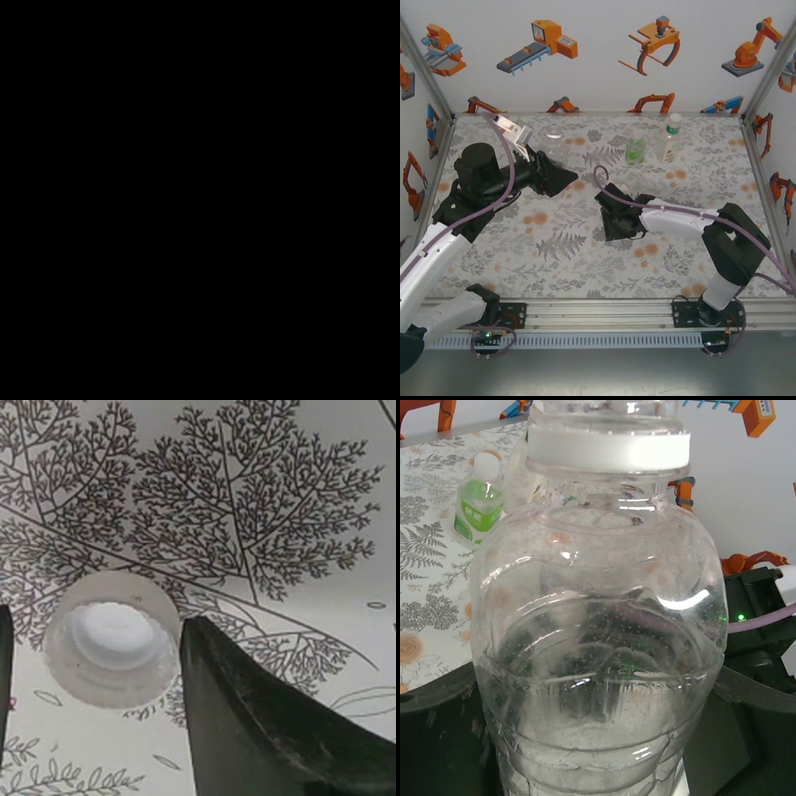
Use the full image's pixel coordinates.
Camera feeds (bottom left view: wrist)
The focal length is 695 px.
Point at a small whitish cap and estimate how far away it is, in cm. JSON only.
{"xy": [113, 638], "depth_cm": 15.5}
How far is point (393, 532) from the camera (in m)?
0.147
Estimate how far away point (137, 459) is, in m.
0.147
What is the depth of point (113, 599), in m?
0.154
